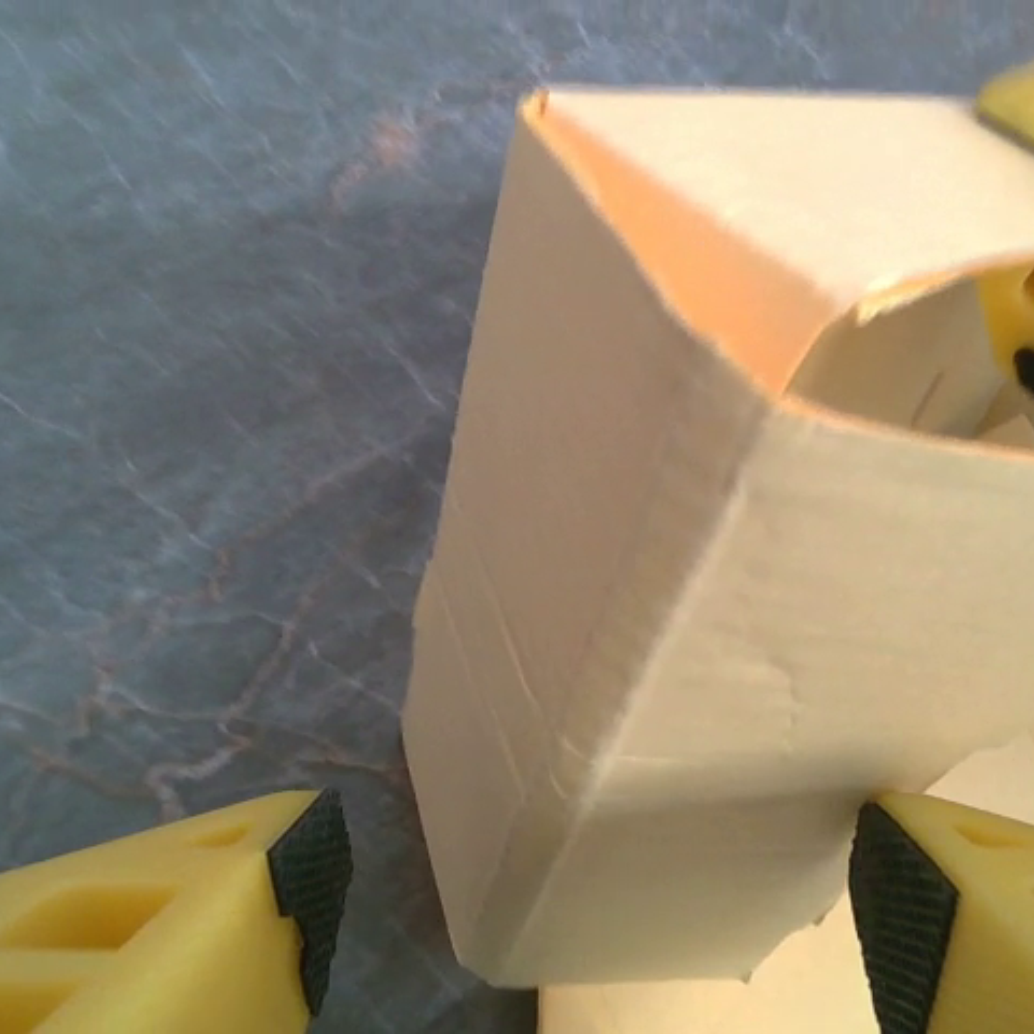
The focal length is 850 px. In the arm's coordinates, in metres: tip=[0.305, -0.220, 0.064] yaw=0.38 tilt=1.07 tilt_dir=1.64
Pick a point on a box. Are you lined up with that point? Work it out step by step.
Box: at (774, 582)
Spot straight below the gripper: (601, 832)
Offset right in the image ≈ -0.009 m (measured parallel to the ground, though from here the point appears right of the landing spot)
Offset up in the image ≈ 0.010 m
Image right, in the arm's axes = (cos(yaw), sin(yaw)) = (cos(0.38), sin(0.38)) = (0.929, 0.371)
Image up, in the arm's axes = (-sin(yaw), cos(yaw)) = (-0.371, 0.929)
Move = offset right * image right + offset up * image up = -0.009 * (0.929, 0.371) + 0.010 * (-0.371, 0.929) = (-0.012, 0.006) m
Target = tip + move = (0.305, -0.220) + (-0.012, 0.006) = (0.293, -0.214) m
Length of the move = sqrt((-0.012)^2 + 0.006^2) = 0.013 m
Lined up (within 0.02 m)? 0.013 < 0.02, so yes
